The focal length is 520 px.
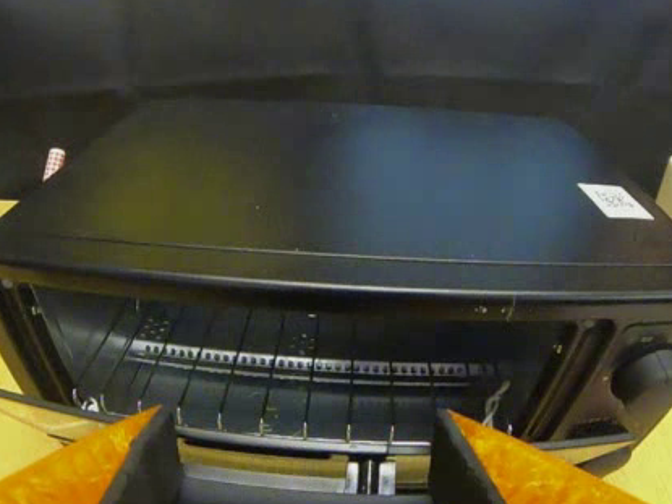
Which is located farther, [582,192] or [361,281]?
[582,192]

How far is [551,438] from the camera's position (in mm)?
214

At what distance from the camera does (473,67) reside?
55.3 cm

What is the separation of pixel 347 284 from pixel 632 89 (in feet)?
1.99

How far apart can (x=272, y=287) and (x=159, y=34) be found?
0.49m

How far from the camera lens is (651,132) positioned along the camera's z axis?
23.48 inches

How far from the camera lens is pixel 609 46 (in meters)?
0.54

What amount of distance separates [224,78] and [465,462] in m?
0.54

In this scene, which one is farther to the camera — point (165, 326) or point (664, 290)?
point (165, 326)

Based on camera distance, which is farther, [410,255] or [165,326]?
[165,326]

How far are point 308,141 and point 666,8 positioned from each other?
57.8cm

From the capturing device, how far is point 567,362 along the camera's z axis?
18.8 centimetres

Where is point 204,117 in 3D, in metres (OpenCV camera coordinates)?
(-0.085, -0.099, 0.318)

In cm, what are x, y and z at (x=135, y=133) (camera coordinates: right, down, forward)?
(-12.2, -8.1, 29.2)

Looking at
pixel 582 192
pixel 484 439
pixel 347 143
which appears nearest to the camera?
pixel 484 439

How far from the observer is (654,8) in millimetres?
504

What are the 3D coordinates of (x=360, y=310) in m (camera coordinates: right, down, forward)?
(0.008, 0.022, 0.168)

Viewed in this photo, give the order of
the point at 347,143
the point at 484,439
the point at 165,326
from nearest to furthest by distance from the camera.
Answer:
the point at 484,439
the point at 347,143
the point at 165,326

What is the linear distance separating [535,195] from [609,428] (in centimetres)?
13.2

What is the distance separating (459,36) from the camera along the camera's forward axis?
534mm

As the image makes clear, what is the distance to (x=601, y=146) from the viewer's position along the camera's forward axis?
60.8 cm

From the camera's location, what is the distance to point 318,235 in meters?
0.19
